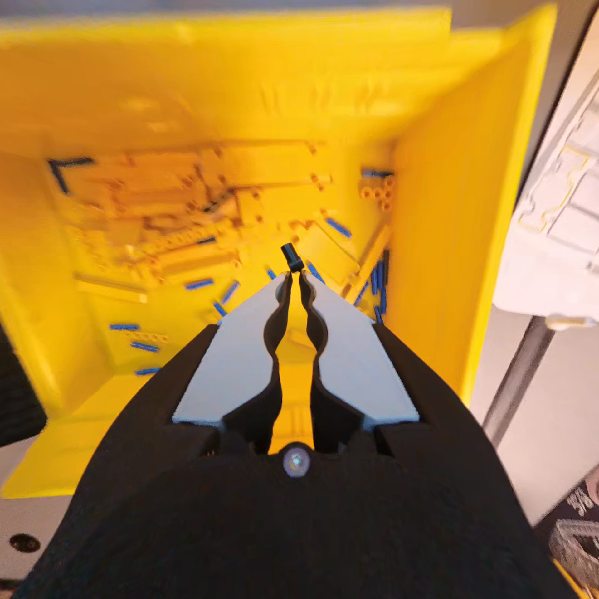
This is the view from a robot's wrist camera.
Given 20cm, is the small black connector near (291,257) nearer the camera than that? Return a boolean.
true
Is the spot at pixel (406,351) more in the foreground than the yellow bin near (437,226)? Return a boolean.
true
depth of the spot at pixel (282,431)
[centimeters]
about 17.8cm
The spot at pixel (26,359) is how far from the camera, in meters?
about 0.176m
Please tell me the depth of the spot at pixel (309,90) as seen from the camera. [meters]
about 0.116m
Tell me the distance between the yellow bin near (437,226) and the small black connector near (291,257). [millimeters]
about 87mm
